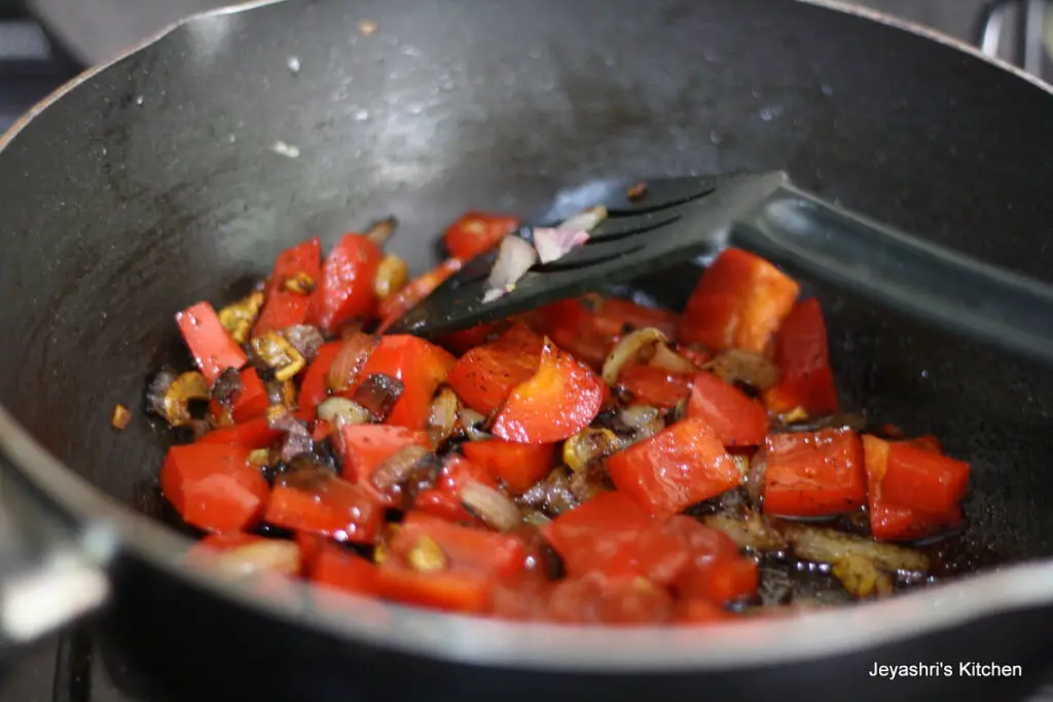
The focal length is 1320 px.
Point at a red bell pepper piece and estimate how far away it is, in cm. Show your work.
Pixel: (675, 469)
Edges: (612, 479), (731, 457)
Apparent size = √((731 - 612)² + (479 - 457)²) = 121 px
Actual size ≈ 2.5 cm
Distance = focal length · actual size / apparent size = 1320 · 2.5 / 121 = 27.3 cm
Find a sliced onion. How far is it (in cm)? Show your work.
Pixel: (850, 547)
Edges: (783, 532), (929, 564)
Apparent size = √((929 - 783)² + (564 - 532)²) = 149 px
Actual size ≈ 3.2 cm
Distance = focal length · actual size / apparent size = 1320 · 3.2 / 149 = 28.3 cm
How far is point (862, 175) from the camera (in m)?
0.32
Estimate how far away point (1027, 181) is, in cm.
29.2
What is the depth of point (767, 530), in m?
0.28
